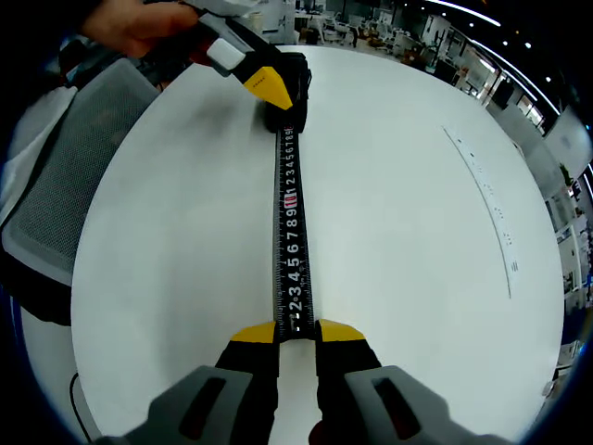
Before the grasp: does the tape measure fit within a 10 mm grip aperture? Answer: no
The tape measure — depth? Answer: 114 mm
